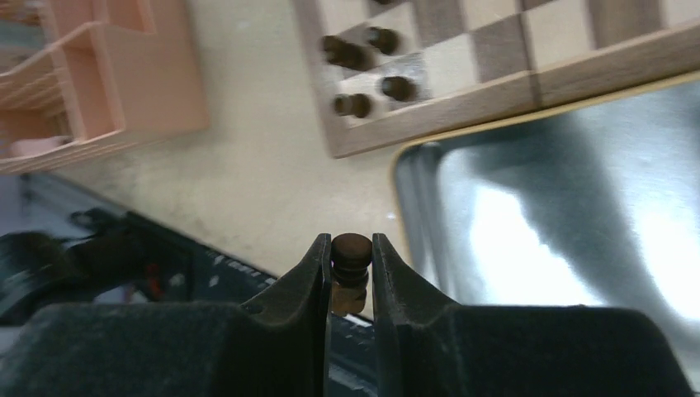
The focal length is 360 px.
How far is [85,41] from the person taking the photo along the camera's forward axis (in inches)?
11.54

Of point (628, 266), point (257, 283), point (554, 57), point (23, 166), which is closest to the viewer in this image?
point (554, 57)

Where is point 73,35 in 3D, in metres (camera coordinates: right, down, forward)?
(-0.228, -0.135, 0.284)

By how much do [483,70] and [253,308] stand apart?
193 millimetres

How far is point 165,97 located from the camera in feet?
1.03

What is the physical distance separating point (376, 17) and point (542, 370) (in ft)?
0.80

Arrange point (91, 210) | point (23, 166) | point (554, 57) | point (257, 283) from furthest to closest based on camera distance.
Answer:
point (91, 210), point (23, 166), point (257, 283), point (554, 57)

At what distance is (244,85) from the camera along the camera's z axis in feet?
1.07

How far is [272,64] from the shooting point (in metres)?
0.31

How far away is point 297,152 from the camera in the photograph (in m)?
0.31

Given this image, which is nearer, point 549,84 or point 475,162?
point 549,84

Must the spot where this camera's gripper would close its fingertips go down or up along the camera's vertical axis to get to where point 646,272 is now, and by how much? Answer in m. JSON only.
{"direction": "down", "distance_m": 0.025}

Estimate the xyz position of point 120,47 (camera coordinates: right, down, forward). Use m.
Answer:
(-0.189, -0.125, 0.284)

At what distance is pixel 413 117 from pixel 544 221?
4.25 inches

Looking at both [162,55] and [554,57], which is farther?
[162,55]

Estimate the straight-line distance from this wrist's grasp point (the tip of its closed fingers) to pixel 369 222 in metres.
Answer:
0.15

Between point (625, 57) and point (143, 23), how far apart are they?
0.37 m

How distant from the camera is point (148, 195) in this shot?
0.43m

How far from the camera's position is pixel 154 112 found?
1.000 feet

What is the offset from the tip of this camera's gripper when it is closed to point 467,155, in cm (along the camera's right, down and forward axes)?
(7.7, -4.8, 9.4)

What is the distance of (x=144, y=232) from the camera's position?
434mm

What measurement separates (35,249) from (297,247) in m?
0.25

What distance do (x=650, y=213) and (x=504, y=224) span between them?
0.08 metres

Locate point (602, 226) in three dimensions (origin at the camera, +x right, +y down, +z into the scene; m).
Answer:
(0.149, 0.013, 0.215)

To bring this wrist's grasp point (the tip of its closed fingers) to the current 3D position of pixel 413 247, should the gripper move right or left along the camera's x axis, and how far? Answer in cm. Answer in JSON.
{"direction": "right", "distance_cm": 3.8}

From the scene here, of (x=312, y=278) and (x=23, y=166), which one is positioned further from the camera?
(x=23, y=166)

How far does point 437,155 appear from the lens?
0.25 meters
